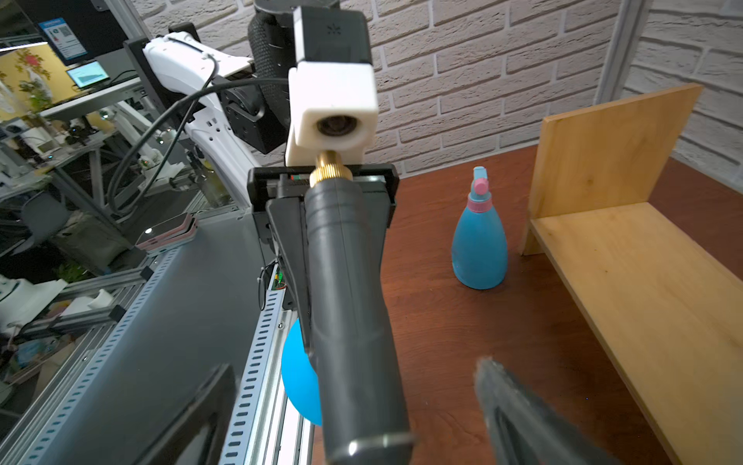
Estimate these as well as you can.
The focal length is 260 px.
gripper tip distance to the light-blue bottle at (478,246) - 337 millimeters
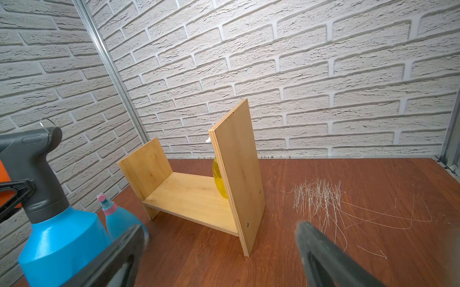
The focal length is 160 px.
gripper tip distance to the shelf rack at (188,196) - 421 millimeters
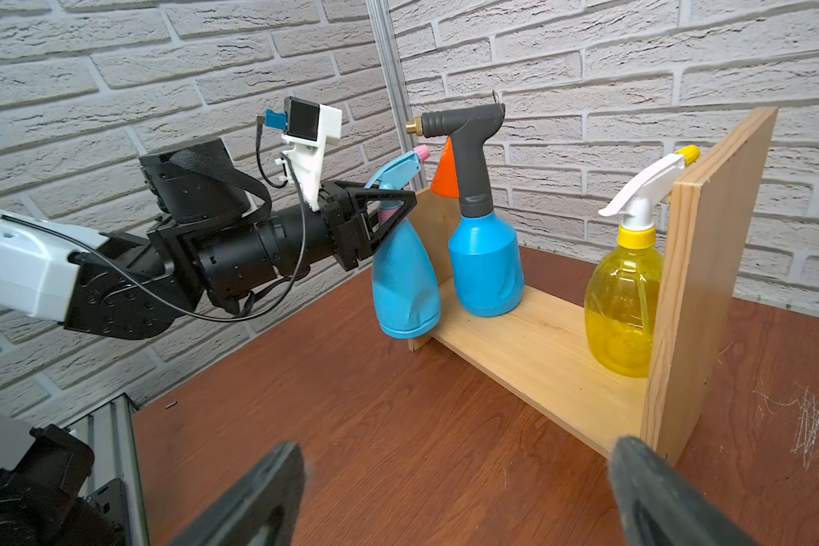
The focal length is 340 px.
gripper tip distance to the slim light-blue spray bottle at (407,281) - 325 millimeters
